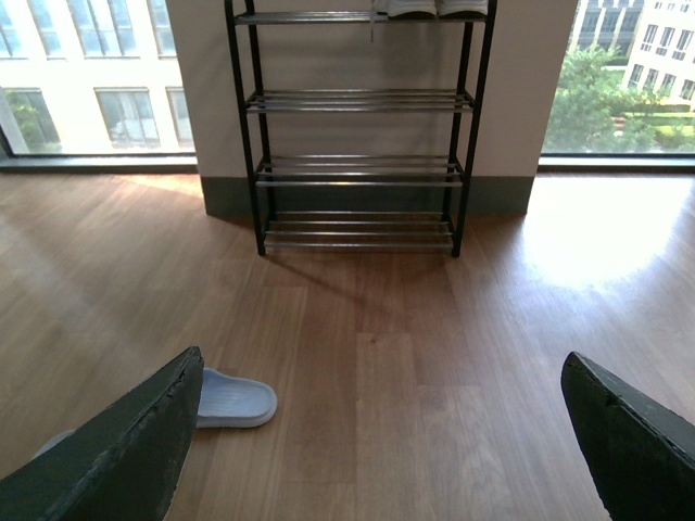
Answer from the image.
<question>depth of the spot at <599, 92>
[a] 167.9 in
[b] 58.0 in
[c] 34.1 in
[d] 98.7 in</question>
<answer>[b]</answer>
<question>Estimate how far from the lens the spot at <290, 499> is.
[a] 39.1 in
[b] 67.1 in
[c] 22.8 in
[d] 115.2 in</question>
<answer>[c]</answer>
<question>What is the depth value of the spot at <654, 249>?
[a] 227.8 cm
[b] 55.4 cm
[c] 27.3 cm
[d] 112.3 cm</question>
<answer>[d]</answer>
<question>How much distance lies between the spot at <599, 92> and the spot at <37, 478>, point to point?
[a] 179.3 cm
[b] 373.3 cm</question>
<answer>[a]</answer>
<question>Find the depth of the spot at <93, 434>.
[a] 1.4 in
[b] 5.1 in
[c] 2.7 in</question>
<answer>[c]</answer>
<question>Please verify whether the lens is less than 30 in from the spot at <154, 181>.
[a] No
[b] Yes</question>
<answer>[a]</answer>
